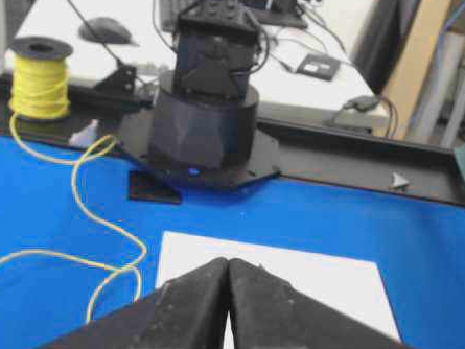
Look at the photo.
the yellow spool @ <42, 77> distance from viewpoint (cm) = 81.5
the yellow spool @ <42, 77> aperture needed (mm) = 66
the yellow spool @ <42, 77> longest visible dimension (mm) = 104
